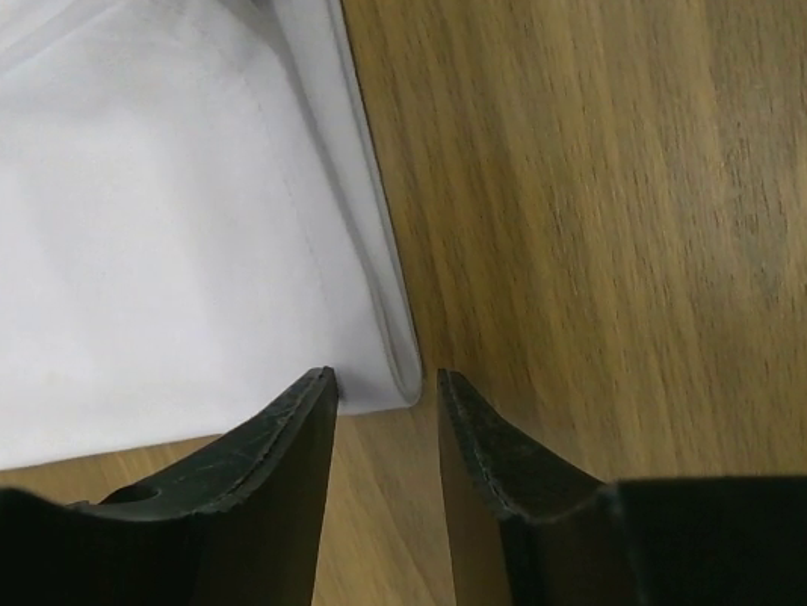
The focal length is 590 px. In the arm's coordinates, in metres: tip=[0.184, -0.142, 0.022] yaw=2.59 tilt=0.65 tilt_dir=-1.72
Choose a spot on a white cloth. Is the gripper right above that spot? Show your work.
White cloth: at (150, 245)
Where the gripper would land: (394, 367)
Error right in the image ≈ -0.070 m
Error up in the image ≈ 0.030 m
Image right, in the arm's axes = (cos(yaw), sin(yaw)) = (cos(2.59), sin(2.59)) = (-0.852, 0.524)
Image up, in the arm's axes = (-sin(yaw), cos(yaw)) = (-0.524, -0.852)
Move = error right · image right + error up · image up = -0.070 · (-0.852, 0.524) + 0.030 · (-0.524, -0.852) = (0.044, -0.062) m
Goal = tip + move = (0.184, -0.142) + (0.044, -0.062) = (0.228, -0.204) m
Length of the move = √(0.044² + (-0.062)²) = 0.076 m
Lined up (within 0.02 m)? 0.076 ≥ 0.02, so no
